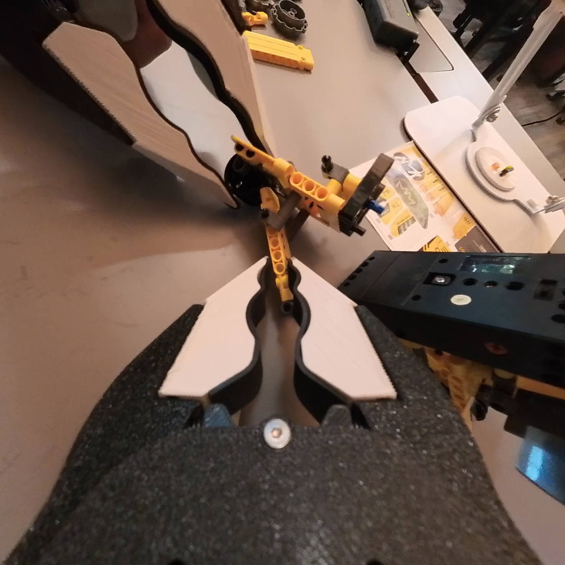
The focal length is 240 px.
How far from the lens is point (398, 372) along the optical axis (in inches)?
2.74

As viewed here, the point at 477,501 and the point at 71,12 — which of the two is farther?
the point at 71,12

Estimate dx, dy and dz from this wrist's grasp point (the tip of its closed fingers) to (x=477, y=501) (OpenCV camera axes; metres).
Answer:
(0.038, 0.057, -0.107)

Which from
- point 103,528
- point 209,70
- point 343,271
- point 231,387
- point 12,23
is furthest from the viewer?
point 343,271

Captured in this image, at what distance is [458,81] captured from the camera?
1.153 ft

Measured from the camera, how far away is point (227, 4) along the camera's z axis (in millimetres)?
108

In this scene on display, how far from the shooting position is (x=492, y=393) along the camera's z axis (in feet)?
0.39

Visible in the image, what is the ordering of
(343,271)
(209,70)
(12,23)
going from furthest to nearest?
(343,271) → (209,70) → (12,23)

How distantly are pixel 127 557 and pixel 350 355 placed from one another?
0.205 ft

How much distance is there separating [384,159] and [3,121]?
228mm

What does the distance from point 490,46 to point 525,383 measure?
350.2 centimetres

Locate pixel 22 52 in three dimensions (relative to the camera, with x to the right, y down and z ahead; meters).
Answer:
(-0.101, -0.089, 0.092)

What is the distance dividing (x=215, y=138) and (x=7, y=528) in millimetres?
243

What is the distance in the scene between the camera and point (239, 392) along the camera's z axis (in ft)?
0.23

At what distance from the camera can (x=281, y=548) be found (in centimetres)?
3.8

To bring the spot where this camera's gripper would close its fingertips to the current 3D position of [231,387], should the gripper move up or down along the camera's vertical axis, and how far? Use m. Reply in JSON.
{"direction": "down", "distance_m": 0.044}

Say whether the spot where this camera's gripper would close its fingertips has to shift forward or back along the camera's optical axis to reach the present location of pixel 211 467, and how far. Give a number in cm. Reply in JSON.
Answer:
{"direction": "back", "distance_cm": 10.6}

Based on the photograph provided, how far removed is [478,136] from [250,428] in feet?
1.36

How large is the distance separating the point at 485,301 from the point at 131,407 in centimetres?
13.7

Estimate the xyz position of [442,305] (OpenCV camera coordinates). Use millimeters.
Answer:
(76, 11, 112)

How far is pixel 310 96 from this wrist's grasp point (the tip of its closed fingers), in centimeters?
19.6

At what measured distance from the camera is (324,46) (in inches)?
10.77

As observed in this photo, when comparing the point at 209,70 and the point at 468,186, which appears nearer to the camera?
the point at 209,70

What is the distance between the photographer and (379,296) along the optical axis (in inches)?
5.39

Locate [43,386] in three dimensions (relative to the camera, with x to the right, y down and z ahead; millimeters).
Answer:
(-116, 51, 115)

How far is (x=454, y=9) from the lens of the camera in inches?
88.28

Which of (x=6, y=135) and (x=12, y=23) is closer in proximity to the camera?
(x=12, y=23)
